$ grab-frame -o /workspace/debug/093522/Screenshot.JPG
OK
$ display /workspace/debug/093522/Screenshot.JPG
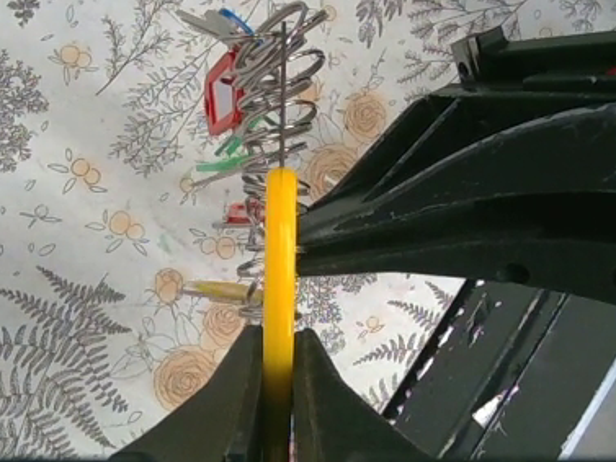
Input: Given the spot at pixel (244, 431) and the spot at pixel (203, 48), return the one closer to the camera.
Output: The spot at pixel (244, 431) is closer to the camera.
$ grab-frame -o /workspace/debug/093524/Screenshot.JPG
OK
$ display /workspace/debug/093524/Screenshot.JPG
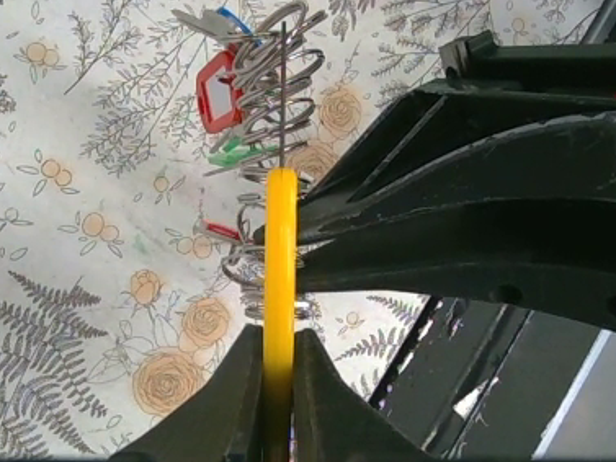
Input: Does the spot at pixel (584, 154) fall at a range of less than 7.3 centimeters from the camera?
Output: no
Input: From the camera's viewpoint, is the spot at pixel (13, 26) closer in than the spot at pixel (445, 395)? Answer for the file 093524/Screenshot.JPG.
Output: yes
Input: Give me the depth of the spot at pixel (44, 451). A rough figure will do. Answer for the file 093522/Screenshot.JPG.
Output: 34 centimeters from the camera.
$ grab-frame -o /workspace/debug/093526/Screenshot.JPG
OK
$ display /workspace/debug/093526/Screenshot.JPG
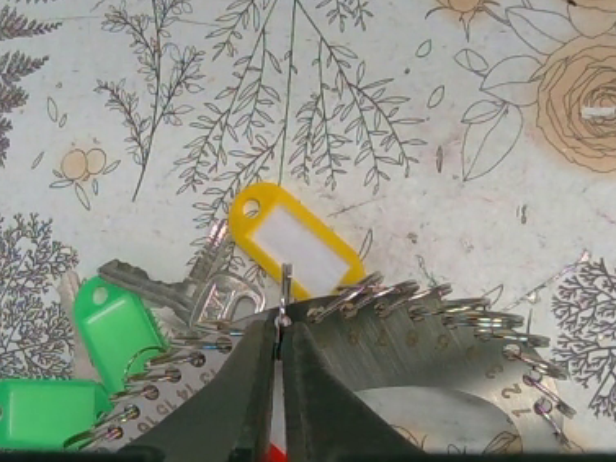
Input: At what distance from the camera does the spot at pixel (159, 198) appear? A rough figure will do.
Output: 20 centimeters or so.
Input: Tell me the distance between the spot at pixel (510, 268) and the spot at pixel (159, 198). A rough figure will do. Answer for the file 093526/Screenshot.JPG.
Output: I'd say 11 centimeters.
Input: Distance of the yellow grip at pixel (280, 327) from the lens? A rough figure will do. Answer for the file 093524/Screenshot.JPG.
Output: Somewhere near 12 centimeters.
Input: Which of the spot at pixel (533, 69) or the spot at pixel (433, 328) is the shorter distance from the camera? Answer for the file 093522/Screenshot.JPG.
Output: The spot at pixel (533, 69) is closer.
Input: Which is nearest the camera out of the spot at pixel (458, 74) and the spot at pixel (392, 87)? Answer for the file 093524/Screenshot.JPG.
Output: It looks like the spot at pixel (458, 74) is nearer.
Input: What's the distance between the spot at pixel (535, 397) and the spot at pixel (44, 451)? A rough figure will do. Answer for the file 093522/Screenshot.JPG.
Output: Around 31 centimeters.
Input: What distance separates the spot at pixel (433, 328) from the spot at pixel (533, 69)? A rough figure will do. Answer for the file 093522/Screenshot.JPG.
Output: About 23 centimeters.
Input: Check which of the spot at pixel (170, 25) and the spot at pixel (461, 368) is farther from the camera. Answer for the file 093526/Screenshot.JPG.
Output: The spot at pixel (170, 25) is deeper.
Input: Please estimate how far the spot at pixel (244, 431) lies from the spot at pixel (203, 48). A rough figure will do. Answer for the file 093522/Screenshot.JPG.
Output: ~31 centimeters
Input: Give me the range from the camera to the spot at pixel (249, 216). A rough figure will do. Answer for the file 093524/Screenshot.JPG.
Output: 37 centimeters.
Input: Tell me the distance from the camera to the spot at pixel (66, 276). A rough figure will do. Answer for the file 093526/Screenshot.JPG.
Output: It's about 20 centimeters away.
